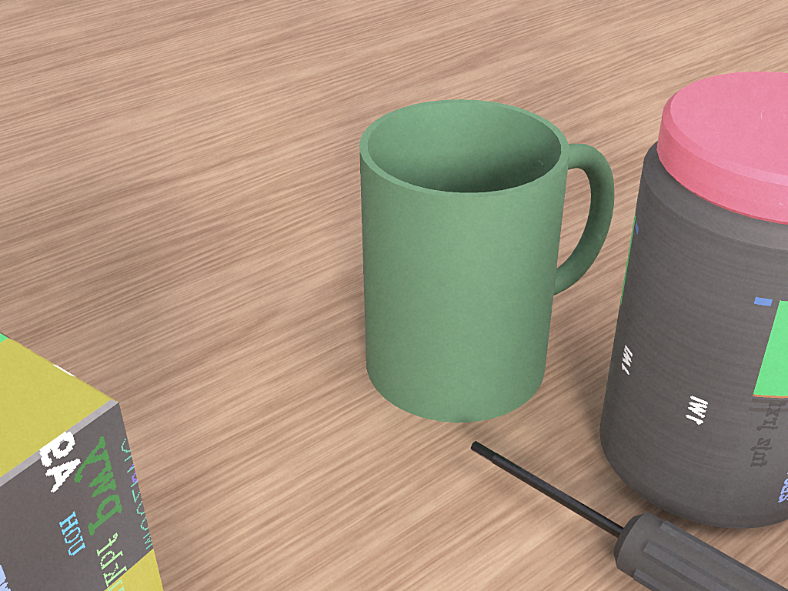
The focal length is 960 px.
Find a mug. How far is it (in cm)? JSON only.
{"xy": [468, 252], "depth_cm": 33.7}
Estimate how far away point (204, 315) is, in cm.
44.3
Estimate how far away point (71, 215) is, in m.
0.515
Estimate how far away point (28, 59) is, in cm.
68.7
